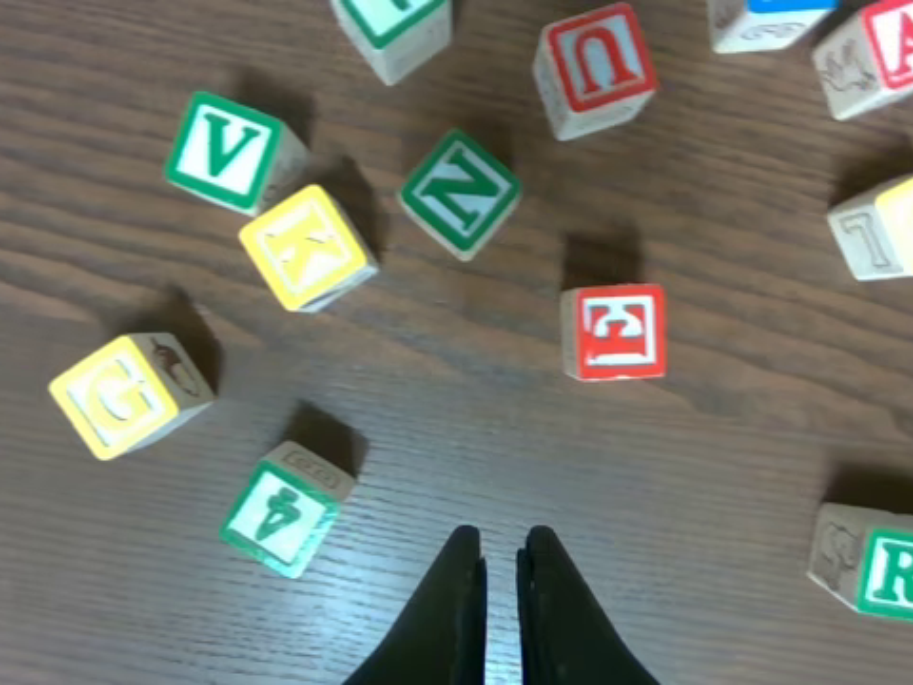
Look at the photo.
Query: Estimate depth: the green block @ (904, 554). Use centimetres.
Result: 20.7 centimetres.
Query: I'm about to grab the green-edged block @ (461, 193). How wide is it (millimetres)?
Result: 32 millimetres.
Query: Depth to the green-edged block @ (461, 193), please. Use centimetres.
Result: 19.6 centimetres.
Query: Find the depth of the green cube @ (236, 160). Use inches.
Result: 7.6 inches.
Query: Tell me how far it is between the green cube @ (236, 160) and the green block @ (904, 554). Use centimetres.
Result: 25.5 centimetres.
